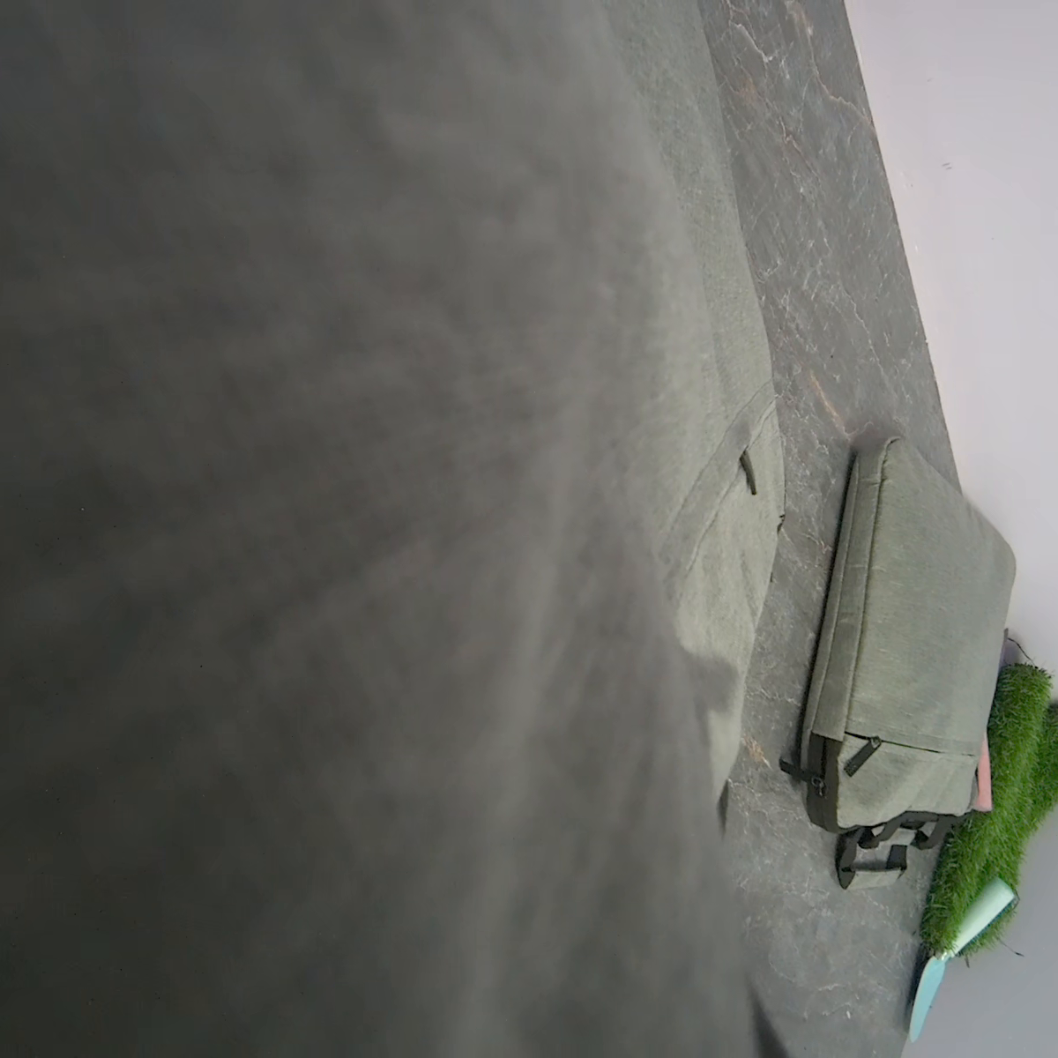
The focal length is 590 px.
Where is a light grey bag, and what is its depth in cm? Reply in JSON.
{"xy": [920, 578], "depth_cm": 49.6}
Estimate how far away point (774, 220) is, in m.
0.420
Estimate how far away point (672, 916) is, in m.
0.081
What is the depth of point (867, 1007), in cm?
61.5
